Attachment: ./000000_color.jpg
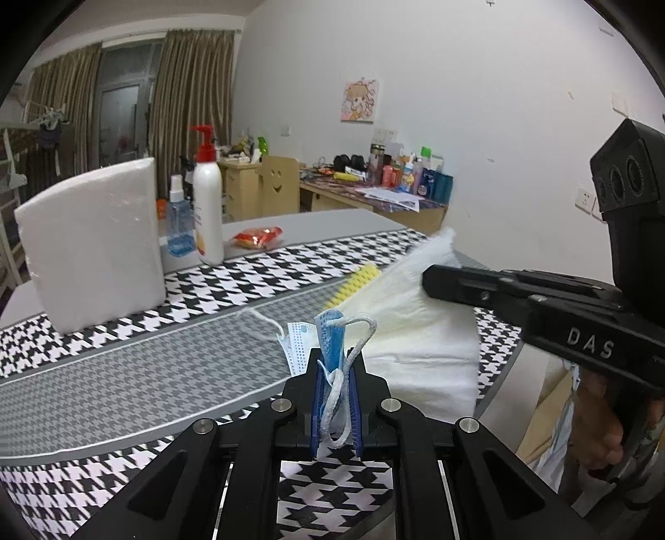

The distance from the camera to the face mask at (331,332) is 10.7 centimetres.
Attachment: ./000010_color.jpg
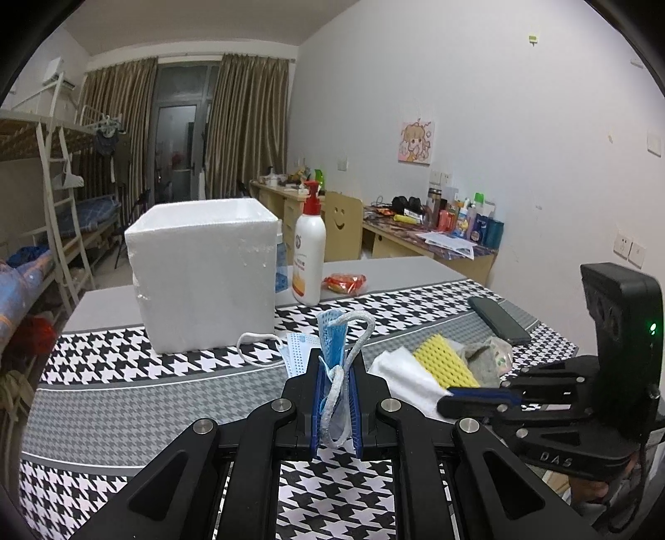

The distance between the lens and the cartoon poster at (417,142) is 143.6 centimetres.
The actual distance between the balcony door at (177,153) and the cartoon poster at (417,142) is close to 323.1 centimetres.
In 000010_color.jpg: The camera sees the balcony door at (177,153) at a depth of 276.2 centimetres.
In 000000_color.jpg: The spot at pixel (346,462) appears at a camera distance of 14.4 centimetres.
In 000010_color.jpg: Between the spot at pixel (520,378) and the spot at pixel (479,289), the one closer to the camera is the spot at pixel (520,378).
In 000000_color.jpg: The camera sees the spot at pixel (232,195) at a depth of 179.7 centimetres.
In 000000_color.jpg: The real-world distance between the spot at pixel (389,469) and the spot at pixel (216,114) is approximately 397.6 centimetres.
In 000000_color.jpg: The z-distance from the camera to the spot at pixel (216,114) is 267.8 centimetres.
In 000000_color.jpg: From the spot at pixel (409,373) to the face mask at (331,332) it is 6.0 centimetres.
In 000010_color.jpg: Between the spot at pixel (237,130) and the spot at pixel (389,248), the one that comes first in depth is the spot at pixel (389,248).
